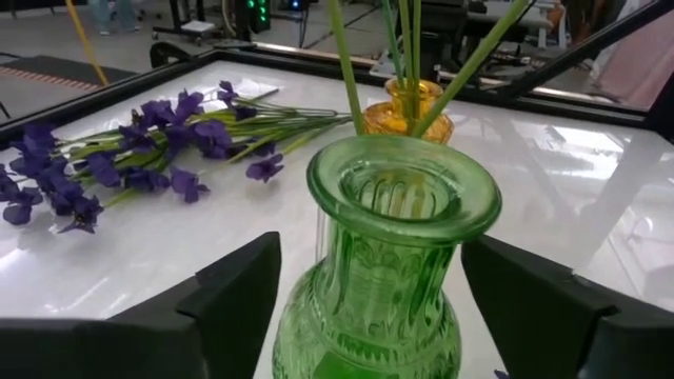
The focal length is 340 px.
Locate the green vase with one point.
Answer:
(384, 262)

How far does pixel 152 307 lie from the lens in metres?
0.06

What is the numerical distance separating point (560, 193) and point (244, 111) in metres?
0.34

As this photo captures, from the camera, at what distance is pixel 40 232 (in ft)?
0.80

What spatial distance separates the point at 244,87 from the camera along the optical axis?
52.2 centimetres

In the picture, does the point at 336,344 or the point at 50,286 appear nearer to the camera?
the point at 336,344

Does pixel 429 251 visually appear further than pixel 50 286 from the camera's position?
No

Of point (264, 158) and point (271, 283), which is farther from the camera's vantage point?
point (264, 158)

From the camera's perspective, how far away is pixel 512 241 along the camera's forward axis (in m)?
0.28

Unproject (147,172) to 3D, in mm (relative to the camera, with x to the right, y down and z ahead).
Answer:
(-165, -18, 292)

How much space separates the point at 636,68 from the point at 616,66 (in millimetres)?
210

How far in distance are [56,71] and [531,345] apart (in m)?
4.00

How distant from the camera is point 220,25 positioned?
169.42 inches

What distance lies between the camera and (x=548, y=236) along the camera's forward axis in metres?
0.29

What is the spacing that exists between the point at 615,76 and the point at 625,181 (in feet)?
13.48

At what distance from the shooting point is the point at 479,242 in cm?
9.5

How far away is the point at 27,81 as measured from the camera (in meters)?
2.76

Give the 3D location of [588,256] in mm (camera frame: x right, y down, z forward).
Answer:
(201, 51, 274)
